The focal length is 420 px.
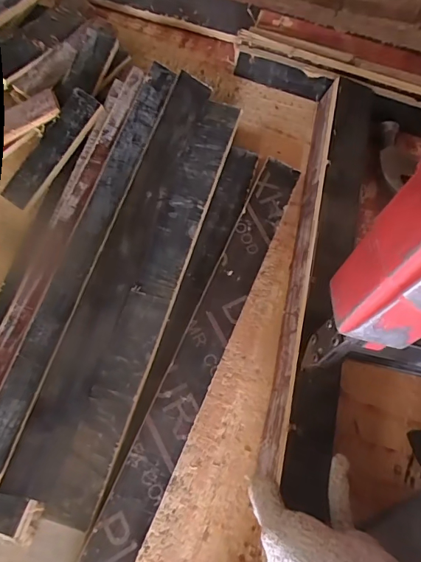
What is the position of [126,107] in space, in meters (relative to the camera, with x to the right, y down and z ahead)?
(-0.102, -0.210, 0.506)

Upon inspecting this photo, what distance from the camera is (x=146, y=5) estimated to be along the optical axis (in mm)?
615

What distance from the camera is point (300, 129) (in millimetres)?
569

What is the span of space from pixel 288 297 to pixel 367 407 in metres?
0.145

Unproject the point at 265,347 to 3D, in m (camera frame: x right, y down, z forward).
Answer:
(0.062, 0.074, 0.464)

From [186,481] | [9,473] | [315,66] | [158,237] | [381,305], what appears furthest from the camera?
[315,66]

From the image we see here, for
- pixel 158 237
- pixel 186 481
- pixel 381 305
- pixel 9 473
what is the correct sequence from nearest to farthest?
pixel 381 305 < pixel 9 473 < pixel 186 481 < pixel 158 237

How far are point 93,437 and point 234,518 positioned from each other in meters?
0.160

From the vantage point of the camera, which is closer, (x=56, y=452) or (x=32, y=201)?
(x=56, y=452)

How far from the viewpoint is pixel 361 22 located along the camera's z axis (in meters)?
0.674

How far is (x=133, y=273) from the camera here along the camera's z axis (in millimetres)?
447

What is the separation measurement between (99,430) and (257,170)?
1.160 ft

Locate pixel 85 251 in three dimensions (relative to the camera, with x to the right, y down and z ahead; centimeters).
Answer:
(-13.3, -3.2, 44.8)

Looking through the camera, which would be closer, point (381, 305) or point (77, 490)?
point (381, 305)

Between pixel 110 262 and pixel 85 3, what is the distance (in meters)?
0.432

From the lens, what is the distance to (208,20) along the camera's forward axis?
1.971 ft

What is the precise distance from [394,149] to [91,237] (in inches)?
15.41

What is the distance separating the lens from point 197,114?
0.529 meters

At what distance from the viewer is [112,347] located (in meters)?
0.429

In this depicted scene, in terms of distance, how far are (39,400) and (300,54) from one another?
0.528 meters

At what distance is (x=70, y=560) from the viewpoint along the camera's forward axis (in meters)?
0.386

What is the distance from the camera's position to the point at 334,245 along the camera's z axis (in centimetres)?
45.0

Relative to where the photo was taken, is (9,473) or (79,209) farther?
(79,209)
